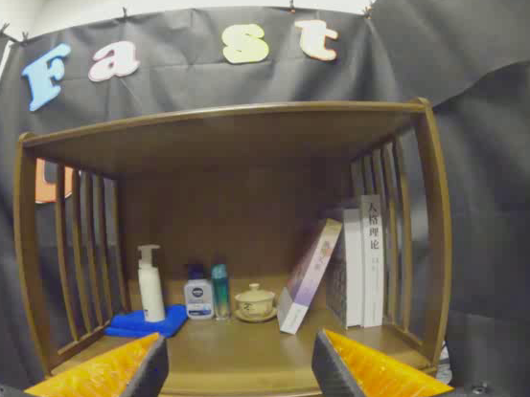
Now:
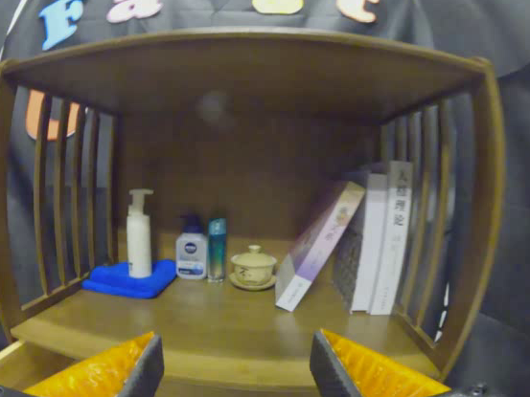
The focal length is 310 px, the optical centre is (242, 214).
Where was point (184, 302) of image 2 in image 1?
[197, 339]
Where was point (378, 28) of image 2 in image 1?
[340, 64]
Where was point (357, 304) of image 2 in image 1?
[350, 321]
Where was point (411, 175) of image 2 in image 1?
[379, 205]
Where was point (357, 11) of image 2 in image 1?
[319, 49]
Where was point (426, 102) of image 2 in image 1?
[383, 141]
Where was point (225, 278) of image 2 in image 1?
[232, 315]
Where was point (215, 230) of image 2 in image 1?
[217, 274]
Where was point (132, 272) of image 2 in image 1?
[148, 317]
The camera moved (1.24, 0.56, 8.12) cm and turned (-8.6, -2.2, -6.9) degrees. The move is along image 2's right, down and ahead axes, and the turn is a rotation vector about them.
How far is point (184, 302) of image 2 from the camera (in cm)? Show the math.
Same point in image 1: (197, 339)
Lens distortion: too large to triangulate
Depth ≈ 47.5 cm
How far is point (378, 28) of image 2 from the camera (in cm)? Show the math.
Same point in image 1: (340, 64)
Lens distortion: too large to triangulate
Depth ≈ 88.2 cm
